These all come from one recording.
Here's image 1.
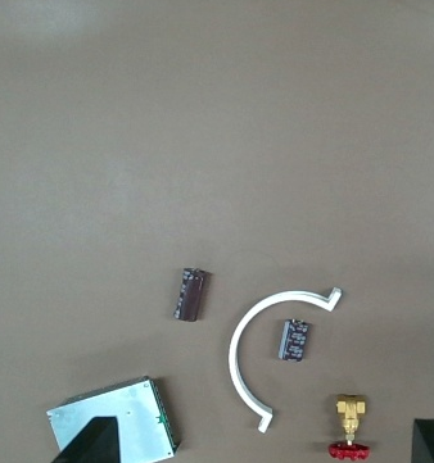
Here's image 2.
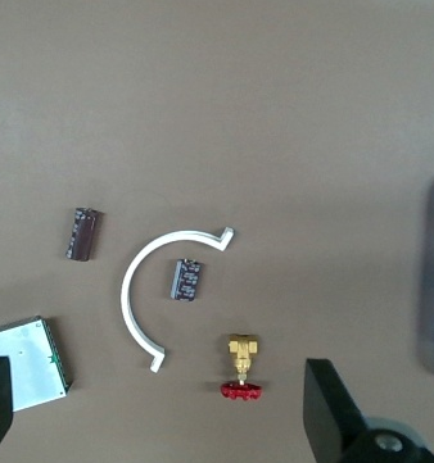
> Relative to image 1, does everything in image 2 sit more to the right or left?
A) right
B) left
B
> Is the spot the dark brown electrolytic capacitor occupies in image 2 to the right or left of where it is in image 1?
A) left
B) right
A
